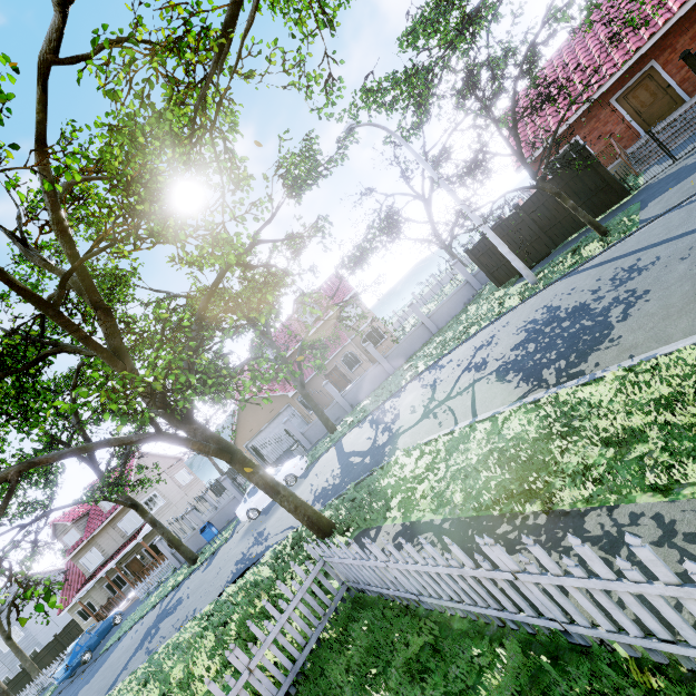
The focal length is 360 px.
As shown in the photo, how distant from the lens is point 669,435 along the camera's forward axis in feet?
12.9

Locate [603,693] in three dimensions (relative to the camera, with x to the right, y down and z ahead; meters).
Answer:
(1.83, 2.48, 2.55)

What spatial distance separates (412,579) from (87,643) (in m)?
29.7

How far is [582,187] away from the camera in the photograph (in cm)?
1381

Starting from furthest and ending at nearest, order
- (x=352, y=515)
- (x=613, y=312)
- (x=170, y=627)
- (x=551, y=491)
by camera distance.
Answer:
1. (x=170, y=627)
2. (x=352, y=515)
3. (x=613, y=312)
4. (x=551, y=491)

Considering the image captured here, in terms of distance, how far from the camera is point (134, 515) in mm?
29715

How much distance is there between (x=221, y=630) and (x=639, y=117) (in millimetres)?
24629

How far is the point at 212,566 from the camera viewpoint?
57.2ft

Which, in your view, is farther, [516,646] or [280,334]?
[280,334]

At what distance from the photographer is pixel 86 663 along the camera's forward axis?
21847mm

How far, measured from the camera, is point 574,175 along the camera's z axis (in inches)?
541

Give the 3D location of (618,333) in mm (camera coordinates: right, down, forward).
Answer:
(5064, -269, 6664)

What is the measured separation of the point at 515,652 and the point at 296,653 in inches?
142

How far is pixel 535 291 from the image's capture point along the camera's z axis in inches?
520

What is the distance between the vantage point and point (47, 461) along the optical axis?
670 cm

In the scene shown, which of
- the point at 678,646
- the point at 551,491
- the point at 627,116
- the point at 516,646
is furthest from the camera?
the point at 627,116

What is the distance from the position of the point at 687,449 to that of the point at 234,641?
8.96 metres

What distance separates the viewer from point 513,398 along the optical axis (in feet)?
25.6

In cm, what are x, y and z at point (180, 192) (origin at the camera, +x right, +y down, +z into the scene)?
(-377, -353, 807)

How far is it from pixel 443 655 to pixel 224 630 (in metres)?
6.96

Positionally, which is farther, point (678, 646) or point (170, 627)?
point (170, 627)

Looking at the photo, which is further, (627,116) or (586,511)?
(627,116)

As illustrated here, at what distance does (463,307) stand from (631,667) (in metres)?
20.3
